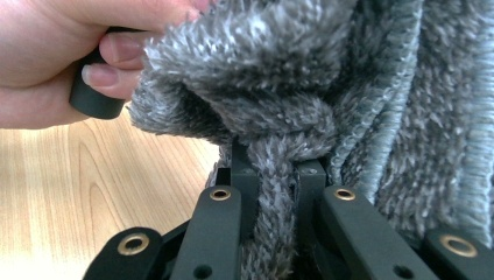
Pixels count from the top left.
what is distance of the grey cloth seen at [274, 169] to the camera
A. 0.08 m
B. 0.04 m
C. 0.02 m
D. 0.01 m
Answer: A.
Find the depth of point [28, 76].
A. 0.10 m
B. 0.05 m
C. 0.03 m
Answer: A.
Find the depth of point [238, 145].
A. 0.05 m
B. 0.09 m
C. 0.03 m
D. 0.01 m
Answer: B.
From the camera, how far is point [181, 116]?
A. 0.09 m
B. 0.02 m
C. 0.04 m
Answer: A.
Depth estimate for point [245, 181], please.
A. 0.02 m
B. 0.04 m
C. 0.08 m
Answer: C.
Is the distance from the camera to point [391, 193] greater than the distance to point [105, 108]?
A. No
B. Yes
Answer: A.
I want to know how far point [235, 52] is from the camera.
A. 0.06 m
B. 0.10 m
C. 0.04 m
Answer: A.
